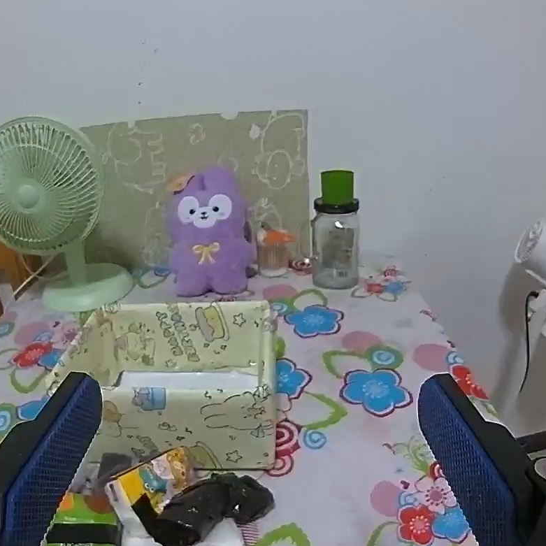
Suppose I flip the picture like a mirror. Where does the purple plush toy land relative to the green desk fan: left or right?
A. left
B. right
A
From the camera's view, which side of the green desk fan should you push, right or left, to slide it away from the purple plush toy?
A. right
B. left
A
